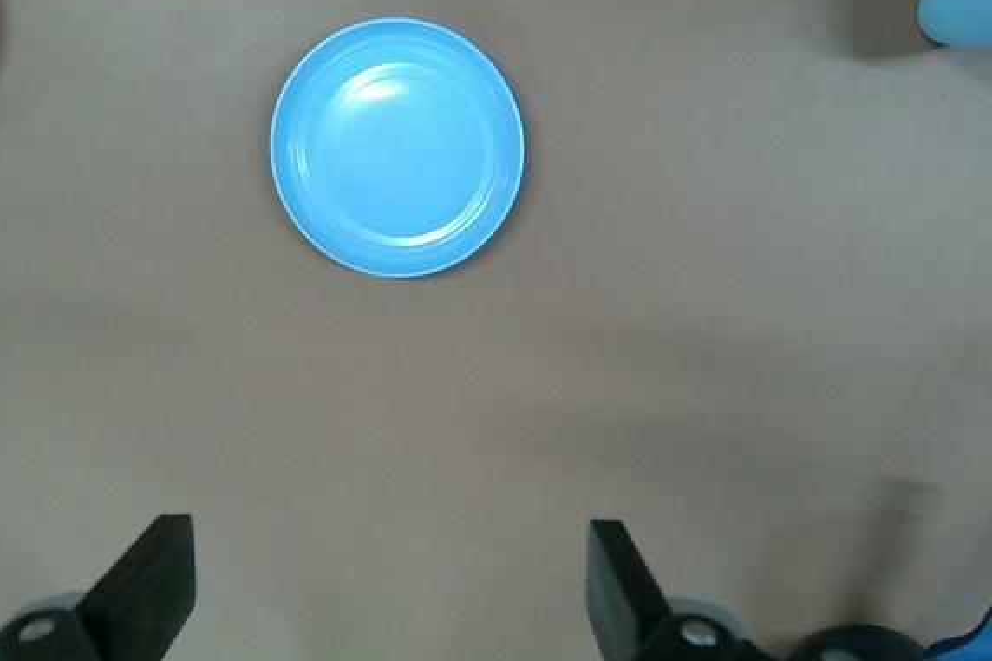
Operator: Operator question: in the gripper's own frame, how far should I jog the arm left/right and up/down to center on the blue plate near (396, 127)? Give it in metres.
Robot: 0.021 to the left / 0.146 up
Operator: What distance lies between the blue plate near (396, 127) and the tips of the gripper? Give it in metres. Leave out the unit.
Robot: 0.418
